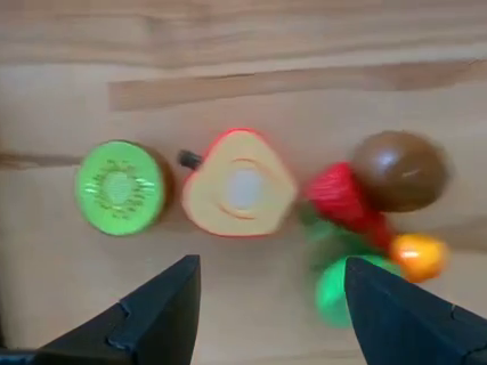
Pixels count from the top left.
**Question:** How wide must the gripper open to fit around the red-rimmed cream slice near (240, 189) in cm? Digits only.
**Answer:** 5.3

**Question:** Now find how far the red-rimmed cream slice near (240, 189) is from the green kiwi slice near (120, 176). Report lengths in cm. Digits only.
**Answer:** 6.0

